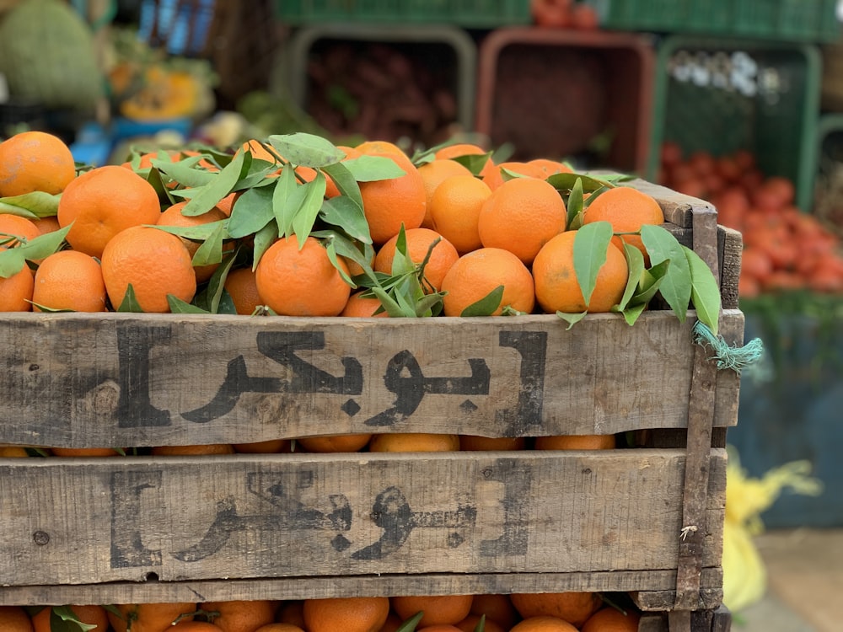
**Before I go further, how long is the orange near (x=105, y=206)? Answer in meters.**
0.079 m.

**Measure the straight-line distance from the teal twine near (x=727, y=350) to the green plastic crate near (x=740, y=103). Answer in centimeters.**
181.8 cm.

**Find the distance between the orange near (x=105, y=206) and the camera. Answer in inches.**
42.8 in.

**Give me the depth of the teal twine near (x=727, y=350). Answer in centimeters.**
106.9 cm.

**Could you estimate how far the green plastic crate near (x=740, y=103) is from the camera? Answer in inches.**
109.5 in.

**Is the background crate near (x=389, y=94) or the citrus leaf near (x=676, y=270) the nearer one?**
The citrus leaf.

